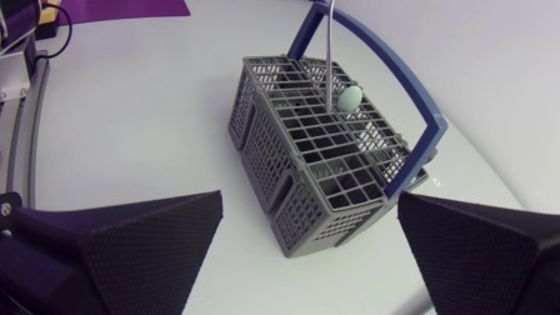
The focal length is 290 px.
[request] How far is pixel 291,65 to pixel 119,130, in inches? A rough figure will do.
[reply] approx 10 in
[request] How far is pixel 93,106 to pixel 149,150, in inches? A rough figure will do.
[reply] approx 5 in
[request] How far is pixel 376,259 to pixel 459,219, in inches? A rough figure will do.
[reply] approx 12 in
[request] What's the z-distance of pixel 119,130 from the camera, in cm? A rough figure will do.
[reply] It's about 34 cm away.
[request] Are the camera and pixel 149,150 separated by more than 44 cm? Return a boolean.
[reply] False
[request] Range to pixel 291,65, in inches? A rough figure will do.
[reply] I'd estimate 13 in.
